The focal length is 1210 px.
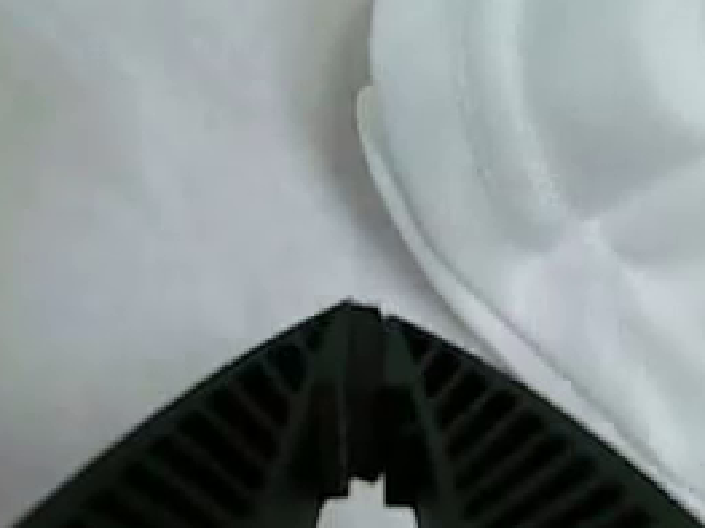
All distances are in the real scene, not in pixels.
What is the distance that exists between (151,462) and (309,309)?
0.259 ft

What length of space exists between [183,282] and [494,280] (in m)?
0.046

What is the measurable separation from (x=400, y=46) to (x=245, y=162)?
0.092ft

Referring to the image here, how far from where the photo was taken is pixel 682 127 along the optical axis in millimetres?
166

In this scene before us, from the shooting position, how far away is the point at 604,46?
0.161m

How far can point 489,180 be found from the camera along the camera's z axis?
0.171 metres

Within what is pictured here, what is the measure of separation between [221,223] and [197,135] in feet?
0.046

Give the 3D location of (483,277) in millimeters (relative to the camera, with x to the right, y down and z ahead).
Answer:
(19, 2, 179)

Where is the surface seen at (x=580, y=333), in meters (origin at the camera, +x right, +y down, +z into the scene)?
(0.035, 0.011, 0.184)

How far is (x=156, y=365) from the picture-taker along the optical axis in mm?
189

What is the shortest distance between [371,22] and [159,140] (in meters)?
0.034

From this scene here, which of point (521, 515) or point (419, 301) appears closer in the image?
point (521, 515)

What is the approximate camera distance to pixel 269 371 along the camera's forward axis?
12.0cm

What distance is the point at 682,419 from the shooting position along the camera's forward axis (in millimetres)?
191

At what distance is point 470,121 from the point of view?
6.57 inches

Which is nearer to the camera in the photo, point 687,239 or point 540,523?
point 540,523

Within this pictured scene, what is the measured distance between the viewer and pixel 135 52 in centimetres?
16.4

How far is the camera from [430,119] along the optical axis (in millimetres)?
167

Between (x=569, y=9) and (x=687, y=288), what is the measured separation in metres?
0.048

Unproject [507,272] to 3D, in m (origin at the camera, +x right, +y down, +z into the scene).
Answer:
(0.023, 0.001, 0.179)

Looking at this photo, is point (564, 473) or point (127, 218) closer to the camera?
point (564, 473)
